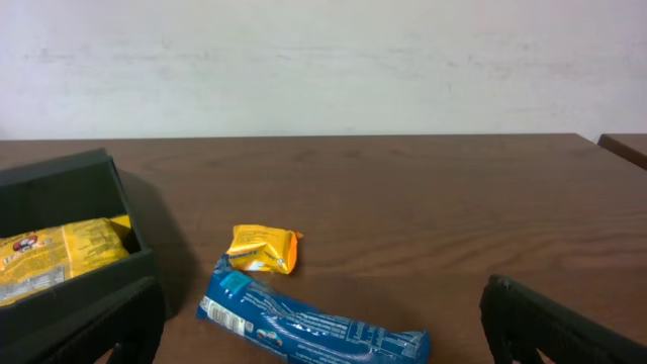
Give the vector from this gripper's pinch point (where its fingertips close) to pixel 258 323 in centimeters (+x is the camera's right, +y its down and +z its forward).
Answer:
(-4.4, 6.6, 13.8)

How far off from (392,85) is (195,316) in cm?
47.4

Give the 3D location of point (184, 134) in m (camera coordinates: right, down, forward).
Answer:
(-0.252, -0.085, 0.607)

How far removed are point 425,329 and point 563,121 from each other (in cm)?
56.8

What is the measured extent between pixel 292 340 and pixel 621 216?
0.429 metres

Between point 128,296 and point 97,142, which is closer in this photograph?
point 128,296

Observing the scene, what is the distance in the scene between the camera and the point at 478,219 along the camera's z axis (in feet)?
1.289

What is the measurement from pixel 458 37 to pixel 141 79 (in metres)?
0.541

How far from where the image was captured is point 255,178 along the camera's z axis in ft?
1.556

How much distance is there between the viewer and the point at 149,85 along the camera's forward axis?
562mm

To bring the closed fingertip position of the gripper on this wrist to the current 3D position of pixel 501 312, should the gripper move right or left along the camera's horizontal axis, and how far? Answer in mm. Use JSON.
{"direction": "right", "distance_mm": 47}

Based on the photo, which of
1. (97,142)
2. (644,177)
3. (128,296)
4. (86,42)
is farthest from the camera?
(97,142)

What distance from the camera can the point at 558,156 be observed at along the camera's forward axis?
0.544 m

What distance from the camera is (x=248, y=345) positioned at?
0.840 feet

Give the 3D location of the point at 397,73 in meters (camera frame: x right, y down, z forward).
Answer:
(0.134, -0.186, 0.567)

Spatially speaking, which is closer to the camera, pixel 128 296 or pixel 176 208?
pixel 128 296

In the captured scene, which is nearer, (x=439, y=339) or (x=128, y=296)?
(x=128, y=296)

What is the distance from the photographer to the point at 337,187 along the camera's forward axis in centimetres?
45.5

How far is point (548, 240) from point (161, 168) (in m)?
0.523

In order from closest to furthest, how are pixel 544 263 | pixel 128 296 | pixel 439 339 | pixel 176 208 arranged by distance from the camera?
1. pixel 128 296
2. pixel 439 339
3. pixel 544 263
4. pixel 176 208

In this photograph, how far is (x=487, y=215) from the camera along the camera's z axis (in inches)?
15.70

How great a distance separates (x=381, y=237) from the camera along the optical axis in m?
0.365

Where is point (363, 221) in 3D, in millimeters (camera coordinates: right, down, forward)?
(51, 49, 388)

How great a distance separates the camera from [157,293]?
0.298ft

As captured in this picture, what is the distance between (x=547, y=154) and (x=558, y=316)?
0.586 m

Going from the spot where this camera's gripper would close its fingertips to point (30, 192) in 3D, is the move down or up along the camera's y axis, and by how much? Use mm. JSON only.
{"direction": "up", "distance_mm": 23}

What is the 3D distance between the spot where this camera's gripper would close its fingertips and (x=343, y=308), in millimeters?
206
